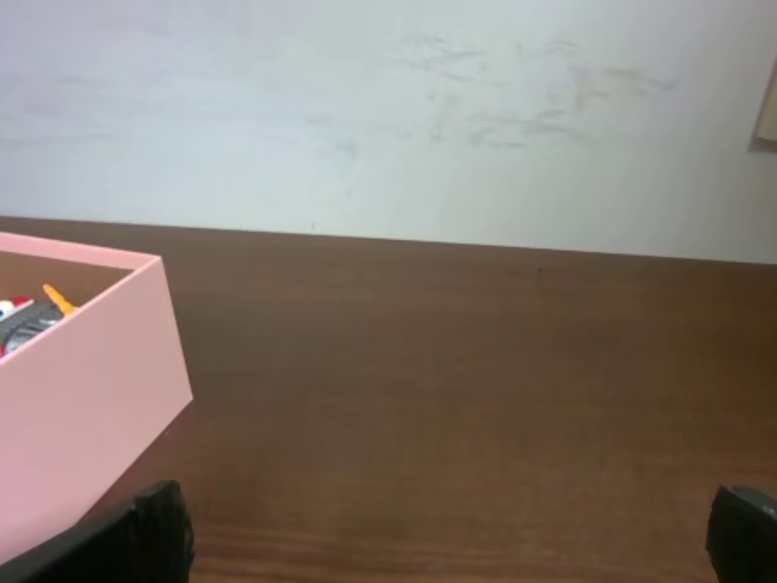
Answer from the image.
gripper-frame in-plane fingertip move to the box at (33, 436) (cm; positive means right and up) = [-18.8, -8.2]
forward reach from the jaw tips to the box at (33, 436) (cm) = 12.5
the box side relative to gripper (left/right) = left
